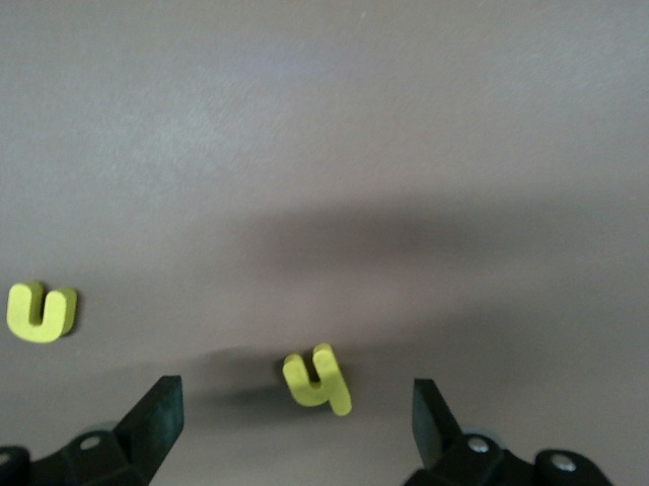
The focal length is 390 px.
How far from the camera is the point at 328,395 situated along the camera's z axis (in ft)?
0.579

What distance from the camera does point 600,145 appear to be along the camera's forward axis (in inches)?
6.78

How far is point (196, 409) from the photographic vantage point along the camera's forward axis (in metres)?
0.184

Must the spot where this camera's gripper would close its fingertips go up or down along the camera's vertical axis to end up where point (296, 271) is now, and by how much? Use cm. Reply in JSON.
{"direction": "up", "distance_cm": 4.8}

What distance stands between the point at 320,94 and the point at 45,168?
12.1 centimetres

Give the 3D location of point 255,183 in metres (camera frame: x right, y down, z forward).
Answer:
(-0.031, -0.026, 0.169)

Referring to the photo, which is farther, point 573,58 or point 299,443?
point 299,443

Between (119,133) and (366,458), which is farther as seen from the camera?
(366,458)

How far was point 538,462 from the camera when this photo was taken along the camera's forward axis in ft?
0.317

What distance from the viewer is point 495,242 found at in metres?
0.177

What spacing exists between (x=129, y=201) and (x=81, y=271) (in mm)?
39

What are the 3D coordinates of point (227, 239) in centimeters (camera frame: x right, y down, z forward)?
(-4.4, -0.2, 17.3)

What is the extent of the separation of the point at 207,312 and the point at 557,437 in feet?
0.597

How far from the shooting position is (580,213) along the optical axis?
177mm

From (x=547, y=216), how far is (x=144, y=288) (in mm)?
184

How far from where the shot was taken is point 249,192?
0.557 feet

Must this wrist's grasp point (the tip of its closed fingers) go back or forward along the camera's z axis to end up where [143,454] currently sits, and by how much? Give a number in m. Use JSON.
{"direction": "back", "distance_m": 0.046}

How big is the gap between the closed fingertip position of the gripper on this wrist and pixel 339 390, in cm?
2.1

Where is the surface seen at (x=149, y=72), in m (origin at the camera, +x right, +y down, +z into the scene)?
(-0.073, -0.071, 0.161)

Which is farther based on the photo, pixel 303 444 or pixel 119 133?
pixel 303 444

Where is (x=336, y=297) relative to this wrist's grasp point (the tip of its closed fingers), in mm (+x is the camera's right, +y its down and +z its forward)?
(15, -36, 15)

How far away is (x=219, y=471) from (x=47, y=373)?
0.093 metres

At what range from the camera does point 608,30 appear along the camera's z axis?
0.165m

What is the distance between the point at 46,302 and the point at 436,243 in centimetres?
17.1

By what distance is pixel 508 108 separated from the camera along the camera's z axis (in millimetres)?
168
